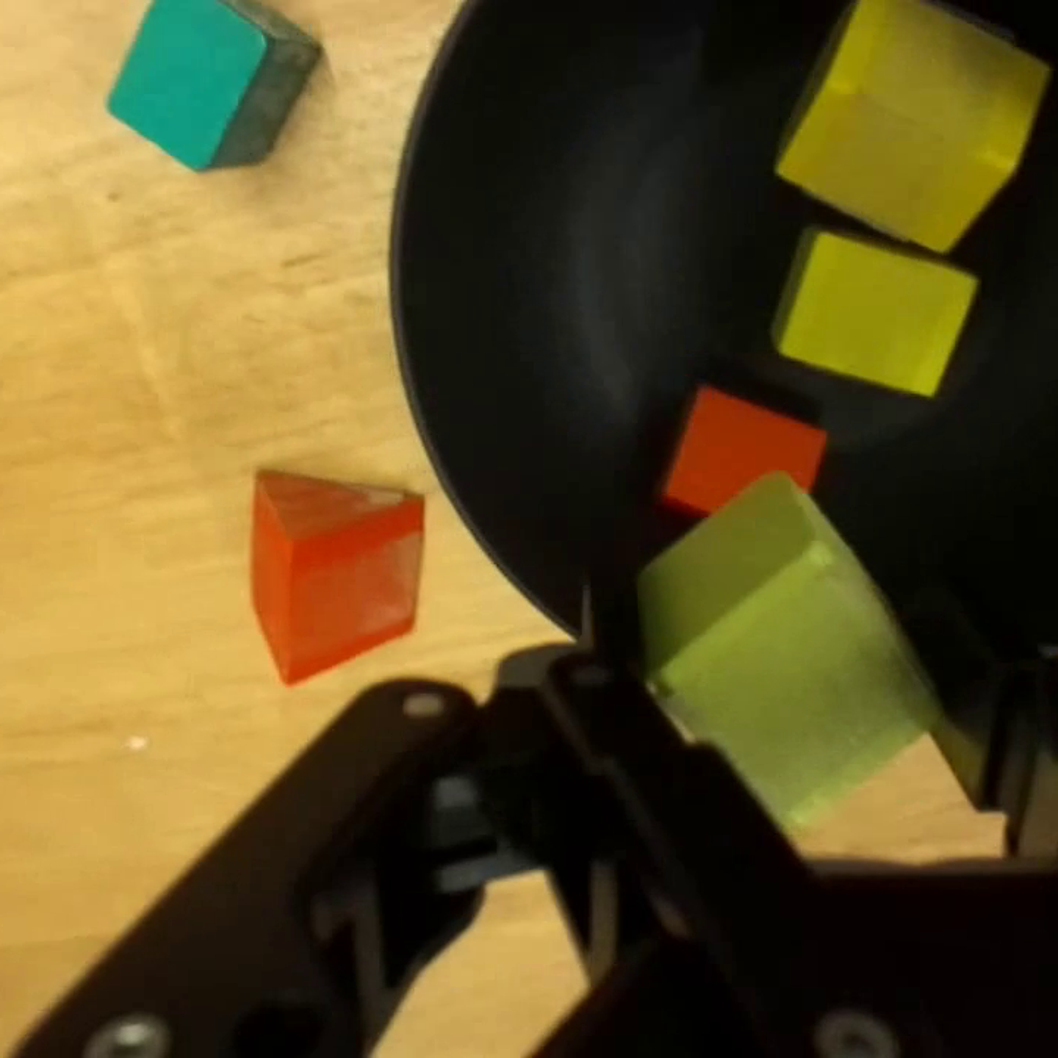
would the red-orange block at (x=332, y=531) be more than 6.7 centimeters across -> no
